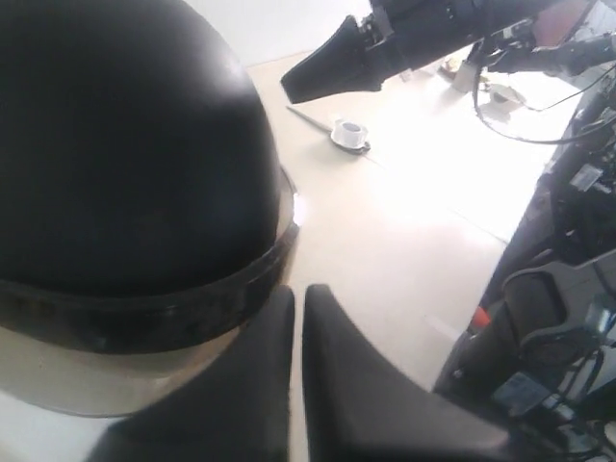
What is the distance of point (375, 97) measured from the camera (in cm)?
116.4

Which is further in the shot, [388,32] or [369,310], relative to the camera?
[369,310]

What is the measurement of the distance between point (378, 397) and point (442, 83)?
1387mm

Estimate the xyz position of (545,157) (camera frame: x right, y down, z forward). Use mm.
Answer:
(571, -125, 1142)

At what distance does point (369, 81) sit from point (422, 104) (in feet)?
2.977

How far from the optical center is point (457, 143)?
1081 mm

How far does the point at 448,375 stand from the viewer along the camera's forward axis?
0.588 metres

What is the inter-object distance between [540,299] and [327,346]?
48.2 cm

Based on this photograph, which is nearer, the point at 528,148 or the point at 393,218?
the point at 393,218

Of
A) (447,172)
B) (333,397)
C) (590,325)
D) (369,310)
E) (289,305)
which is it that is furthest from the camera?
(447,172)

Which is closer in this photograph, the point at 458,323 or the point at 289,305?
the point at 289,305

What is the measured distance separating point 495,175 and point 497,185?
0.117 ft

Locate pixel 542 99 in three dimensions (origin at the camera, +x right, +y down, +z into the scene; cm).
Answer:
(71.2, -33.2, 144.2)

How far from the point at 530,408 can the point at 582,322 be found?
15.8 cm

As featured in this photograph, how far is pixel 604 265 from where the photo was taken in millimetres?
463

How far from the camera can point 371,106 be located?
3.675ft

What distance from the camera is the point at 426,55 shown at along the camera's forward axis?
320 millimetres

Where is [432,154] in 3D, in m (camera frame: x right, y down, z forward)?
(0.271, -0.118, 1.016)

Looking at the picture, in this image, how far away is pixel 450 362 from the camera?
23.85 inches

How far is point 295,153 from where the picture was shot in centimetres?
88.5

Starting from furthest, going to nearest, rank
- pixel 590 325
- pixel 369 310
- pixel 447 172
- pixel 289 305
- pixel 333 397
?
pixel 447 172
pixel 369 310
pixel 590 325
pixel 289 305
pixel 333 397

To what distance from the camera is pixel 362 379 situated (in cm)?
7.3

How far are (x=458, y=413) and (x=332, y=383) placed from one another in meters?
0.018
